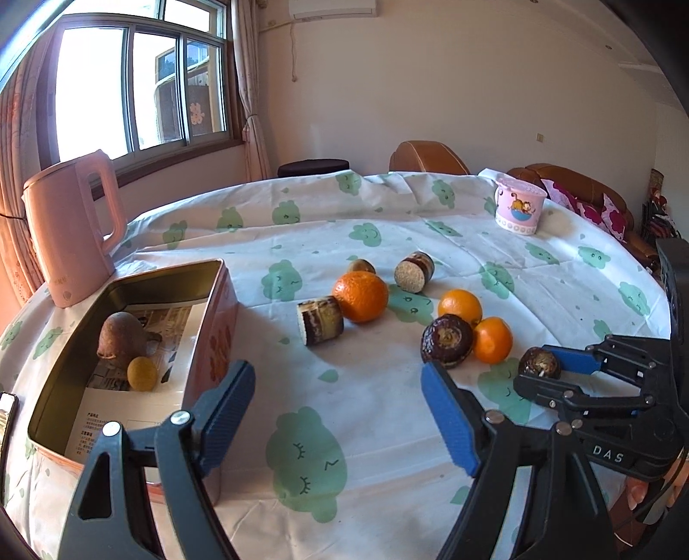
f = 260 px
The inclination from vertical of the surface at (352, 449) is 90°.
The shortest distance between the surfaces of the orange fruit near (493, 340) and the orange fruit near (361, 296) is 73 mm.
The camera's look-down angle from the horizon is 34°.
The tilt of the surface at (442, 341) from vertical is 65°.
